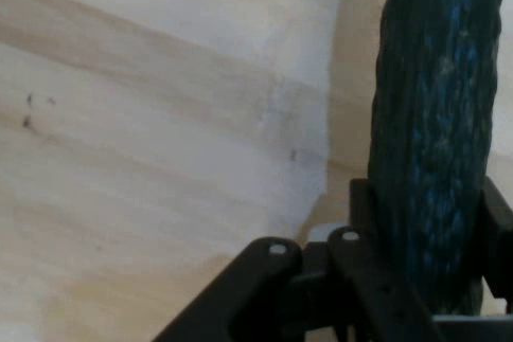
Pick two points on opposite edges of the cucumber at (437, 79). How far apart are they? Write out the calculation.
Real size ~ 3.0 cm
Endpoints: (375, 75), (496, 83)
Apparent size = sqrt((496 - 375)**2 + (83 - 75)**2) = 121 px
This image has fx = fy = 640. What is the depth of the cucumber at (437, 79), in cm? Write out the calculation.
Depth = focal length * real size / apparent size = 640 * 3.0 / 121 = 15.9 cm
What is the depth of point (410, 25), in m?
0.157
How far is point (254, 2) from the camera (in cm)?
25.5
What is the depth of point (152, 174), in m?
0.233
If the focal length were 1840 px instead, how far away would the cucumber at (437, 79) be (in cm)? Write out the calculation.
Depth = focal length * real size / apparent size = 1840 * 3.0 / 121 = 45.6 cm
